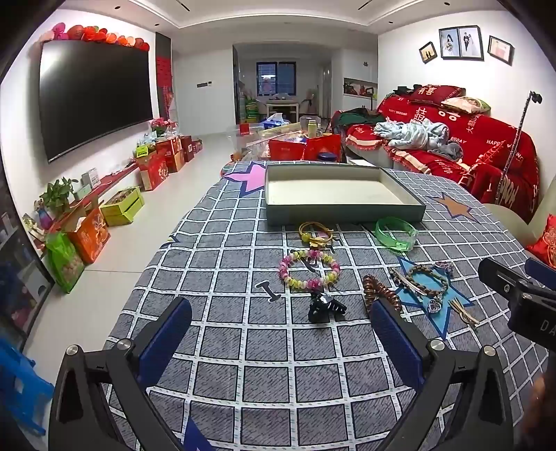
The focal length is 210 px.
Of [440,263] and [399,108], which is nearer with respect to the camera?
[440,263]

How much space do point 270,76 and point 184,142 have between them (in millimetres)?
3968

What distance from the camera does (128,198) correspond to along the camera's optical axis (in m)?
1.436

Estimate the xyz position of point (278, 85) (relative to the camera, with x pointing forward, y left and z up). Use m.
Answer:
(4.864, 0.055, 4.207)

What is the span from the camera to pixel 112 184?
1.406m

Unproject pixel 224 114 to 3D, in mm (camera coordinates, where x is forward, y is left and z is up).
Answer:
(4122, 1250, 2765)

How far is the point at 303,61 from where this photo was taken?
4.433 m

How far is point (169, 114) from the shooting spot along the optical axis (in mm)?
2858

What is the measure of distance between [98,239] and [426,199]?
1.783 metres

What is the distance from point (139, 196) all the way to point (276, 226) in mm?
1790

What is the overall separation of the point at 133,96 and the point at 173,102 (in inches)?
55.82

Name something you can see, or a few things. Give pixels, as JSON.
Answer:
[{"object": "beaded bracelet", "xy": [309, 270]}]

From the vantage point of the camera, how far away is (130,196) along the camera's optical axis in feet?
4.785

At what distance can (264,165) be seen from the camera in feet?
1.924

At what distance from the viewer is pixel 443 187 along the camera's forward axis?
505mm

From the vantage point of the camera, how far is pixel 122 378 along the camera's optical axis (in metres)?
0.043

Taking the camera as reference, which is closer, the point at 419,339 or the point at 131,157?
the point at 419,339

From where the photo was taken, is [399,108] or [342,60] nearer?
[399,108]
